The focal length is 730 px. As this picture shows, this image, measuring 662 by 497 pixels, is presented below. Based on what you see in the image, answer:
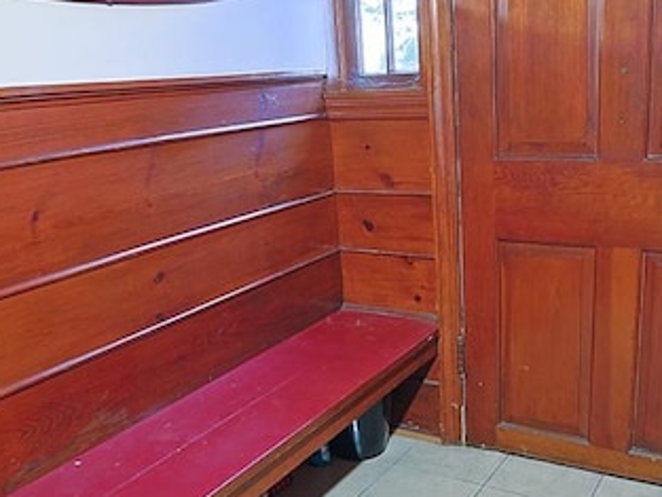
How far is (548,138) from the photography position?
6.66 feet

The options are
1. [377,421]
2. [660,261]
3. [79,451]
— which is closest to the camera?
[79,451]

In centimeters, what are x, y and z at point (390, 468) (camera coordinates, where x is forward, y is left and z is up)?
(228, -19, -70)

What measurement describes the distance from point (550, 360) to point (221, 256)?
1.02m

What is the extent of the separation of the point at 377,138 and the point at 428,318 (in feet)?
1.93

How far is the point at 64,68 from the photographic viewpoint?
1583 millimetres

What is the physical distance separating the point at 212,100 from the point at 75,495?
101cm

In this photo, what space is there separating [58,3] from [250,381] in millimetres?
1003

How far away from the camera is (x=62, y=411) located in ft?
5.22

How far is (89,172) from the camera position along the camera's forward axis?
1.64m

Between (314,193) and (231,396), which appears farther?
(314,193)

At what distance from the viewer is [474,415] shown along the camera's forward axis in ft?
7.67

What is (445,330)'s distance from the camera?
231 centimetres

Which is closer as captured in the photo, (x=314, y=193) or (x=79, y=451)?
(x=79, y=451)

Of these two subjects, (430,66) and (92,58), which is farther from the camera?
(430,66)

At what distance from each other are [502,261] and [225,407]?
926 mm

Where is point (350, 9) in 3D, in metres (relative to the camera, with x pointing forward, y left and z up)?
(2.32, -0.06, 0.73)

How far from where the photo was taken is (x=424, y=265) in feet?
7.57

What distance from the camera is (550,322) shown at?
2140 millimetres

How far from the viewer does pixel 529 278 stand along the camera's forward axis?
2145 millimetres

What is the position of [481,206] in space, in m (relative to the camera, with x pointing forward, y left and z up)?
(2.17, -0.45, 0.12)

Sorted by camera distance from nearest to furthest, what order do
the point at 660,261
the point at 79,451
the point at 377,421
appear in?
the point at 79,451
the point at 660,261
the point at 377,421

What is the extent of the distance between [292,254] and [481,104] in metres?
0.70
